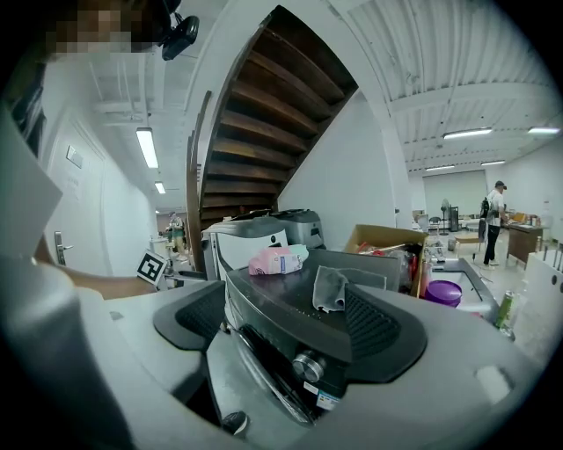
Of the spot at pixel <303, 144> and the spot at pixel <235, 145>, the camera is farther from the spot at pixel <303, 144>.
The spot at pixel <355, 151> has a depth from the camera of 1.26 m.
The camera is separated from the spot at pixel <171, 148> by 1.86 m.
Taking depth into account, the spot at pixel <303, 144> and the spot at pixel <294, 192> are 0.70 m apart.
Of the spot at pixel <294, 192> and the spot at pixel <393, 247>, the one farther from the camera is the spot at pixel <294, 192>.
